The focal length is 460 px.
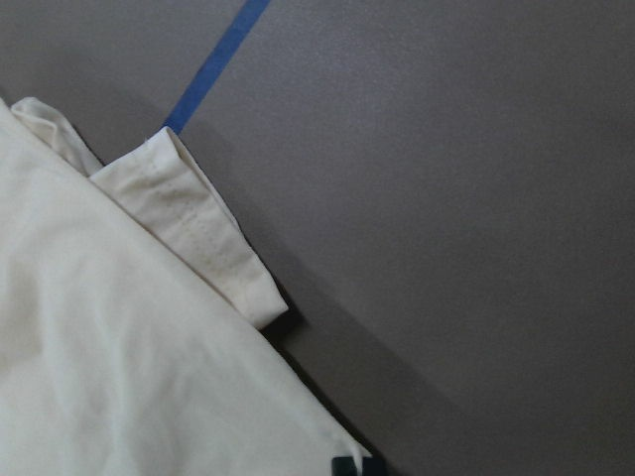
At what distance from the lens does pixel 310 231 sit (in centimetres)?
18.4

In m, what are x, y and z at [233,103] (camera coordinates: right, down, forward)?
(-0.037, -0.058, 0.199)

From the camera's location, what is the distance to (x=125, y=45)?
0.221 meters

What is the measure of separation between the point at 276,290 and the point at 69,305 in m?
0.095

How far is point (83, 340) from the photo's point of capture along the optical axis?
0.640 ft

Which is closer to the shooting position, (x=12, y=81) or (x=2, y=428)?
(x=2, y=428)

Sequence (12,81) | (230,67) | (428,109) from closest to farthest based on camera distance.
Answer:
(428,109)
(230,67)
(12,81)

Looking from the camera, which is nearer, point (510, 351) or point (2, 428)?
point (510, 351)

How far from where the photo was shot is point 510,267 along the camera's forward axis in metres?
0.158

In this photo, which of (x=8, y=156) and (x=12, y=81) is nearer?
(x=8, y=156)

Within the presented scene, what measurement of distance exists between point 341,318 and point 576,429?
0.283 feet

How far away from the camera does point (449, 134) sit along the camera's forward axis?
0.167m

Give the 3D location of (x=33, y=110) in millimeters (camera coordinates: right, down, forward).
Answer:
(-136, -60, 218)

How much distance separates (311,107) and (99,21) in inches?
4.96

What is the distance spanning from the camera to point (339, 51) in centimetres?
18.4

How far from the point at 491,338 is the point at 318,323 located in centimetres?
6.4

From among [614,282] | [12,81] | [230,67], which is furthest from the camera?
[12,81]

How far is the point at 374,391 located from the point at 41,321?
0.150 meters

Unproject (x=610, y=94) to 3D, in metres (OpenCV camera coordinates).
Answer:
(0.096, -0.047, 0.151)

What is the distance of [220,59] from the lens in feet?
0.665

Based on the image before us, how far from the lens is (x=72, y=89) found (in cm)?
23.1

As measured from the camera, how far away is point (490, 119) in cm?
16.3

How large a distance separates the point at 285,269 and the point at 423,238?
0.186 feet
